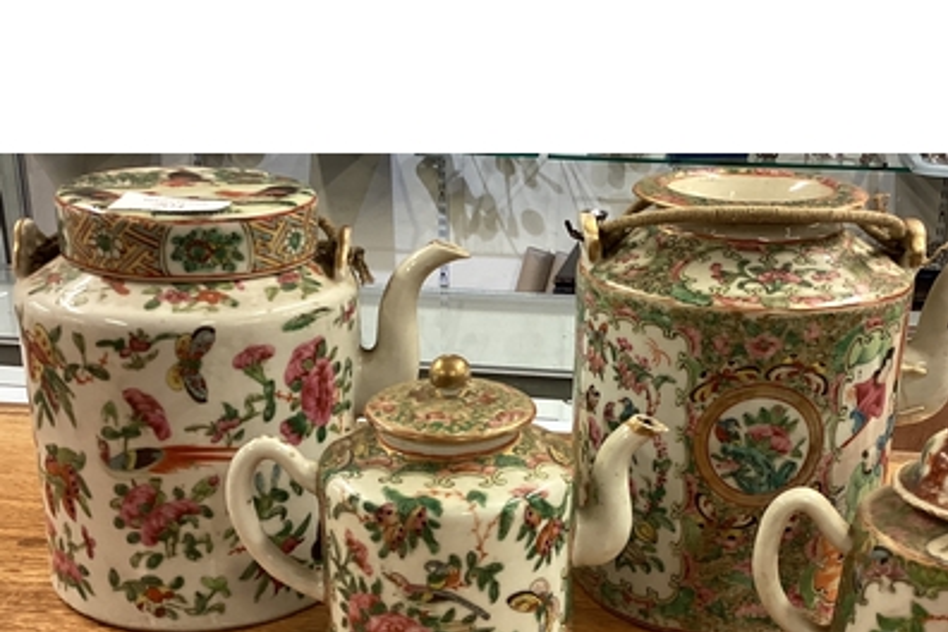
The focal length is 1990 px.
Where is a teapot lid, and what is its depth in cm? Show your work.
Pixel: (187, 223)
Opposite edges: (58, 221), (317, 223)
Apparent size = √((317 − 58)² + (223 − 221)²) = 259 px
True size ≈ 10.6 cm
Distance = focal length × true size ÷ apparent size = 1990 × 10.6 ÷ 259 = 81.4 cm
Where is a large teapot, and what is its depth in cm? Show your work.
Pixel: (755, 374)
Opposite edges: (654, 628), (831, 183)
Apparent size = √((831 − 654)² + (628 − 183)²) = 479 px
True size ≈ 20.1 cm
Distance = focal length × true size ÷ apparent size = 1990 × 20.1 ÷ 479 = 83.5 cm
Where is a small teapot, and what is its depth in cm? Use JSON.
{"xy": [448, 544], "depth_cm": 75.8}
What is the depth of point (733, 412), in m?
0.826
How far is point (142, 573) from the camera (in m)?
0.854
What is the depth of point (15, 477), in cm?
103.1
